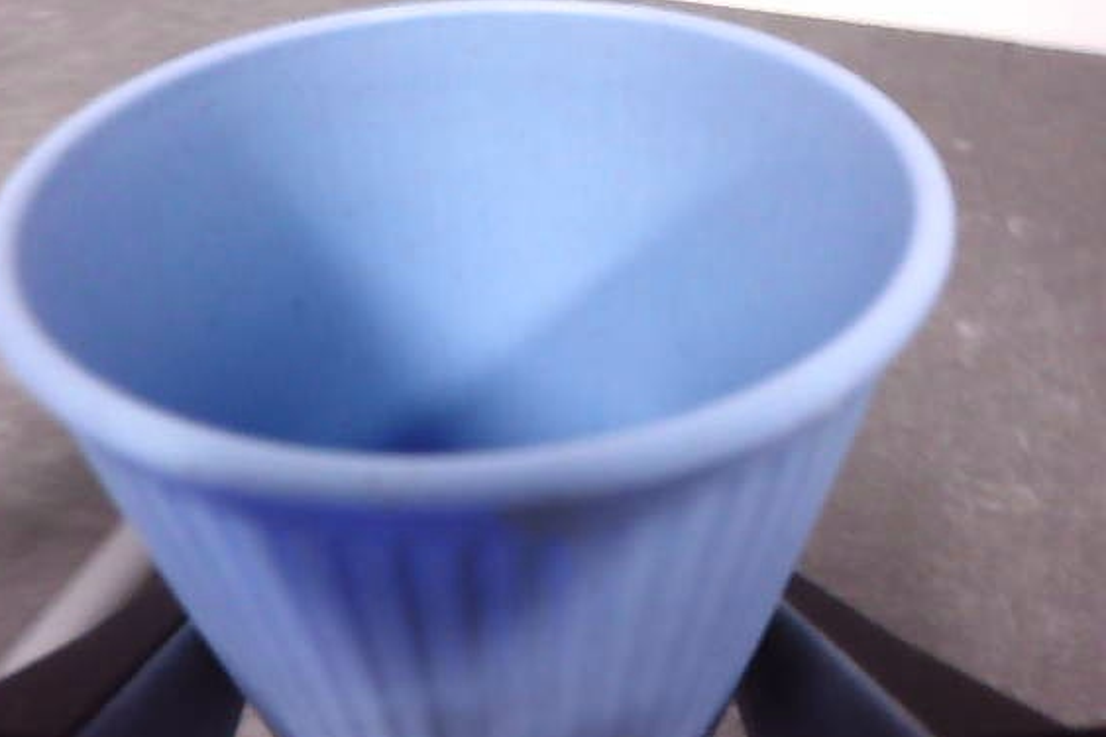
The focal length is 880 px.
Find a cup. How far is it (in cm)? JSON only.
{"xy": [466, 329], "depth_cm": 13.1}
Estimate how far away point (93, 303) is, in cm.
8.7
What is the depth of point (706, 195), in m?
0.107
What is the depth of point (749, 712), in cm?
11.5
